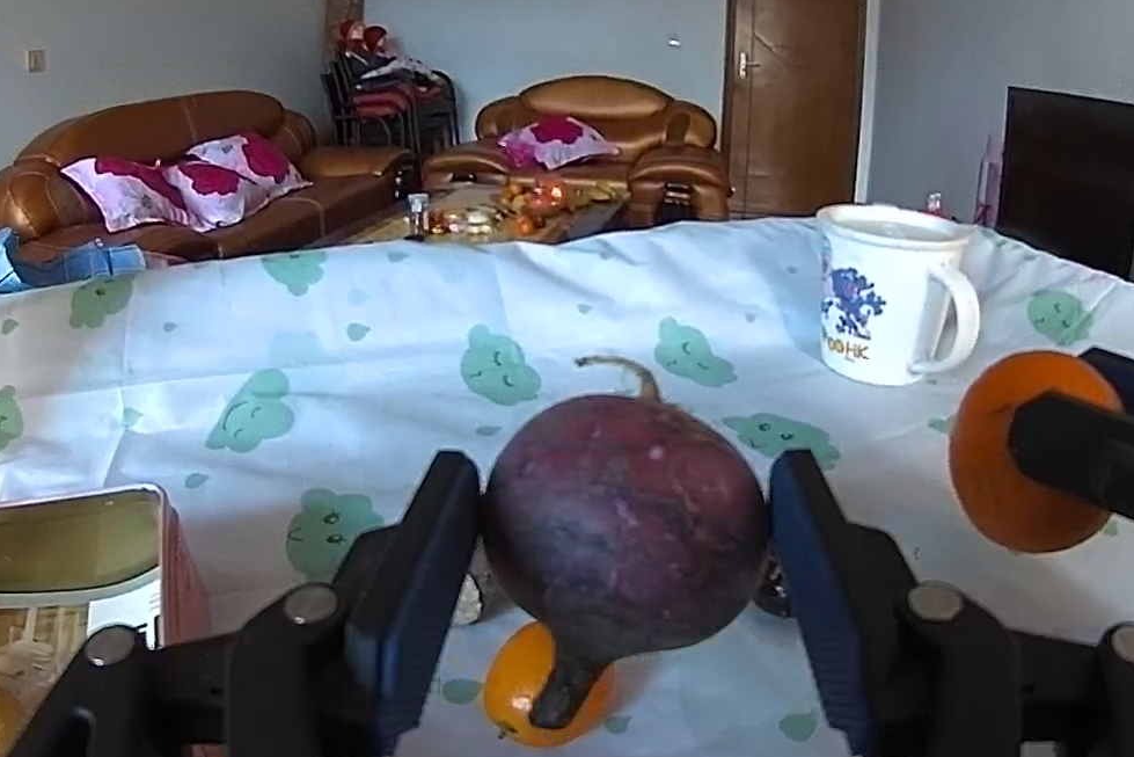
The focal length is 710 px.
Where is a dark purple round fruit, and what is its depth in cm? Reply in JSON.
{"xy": [628, 522], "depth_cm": 10.2}
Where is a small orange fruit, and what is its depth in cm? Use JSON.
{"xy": [516, 677], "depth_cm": 17.0}
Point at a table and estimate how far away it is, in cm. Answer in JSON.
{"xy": [367, 330], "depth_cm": 40.5}
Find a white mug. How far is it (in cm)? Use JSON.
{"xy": [889, 296], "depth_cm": 39.6}
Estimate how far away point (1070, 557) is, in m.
0.24
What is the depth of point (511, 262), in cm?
45.8
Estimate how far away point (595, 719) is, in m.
0.18
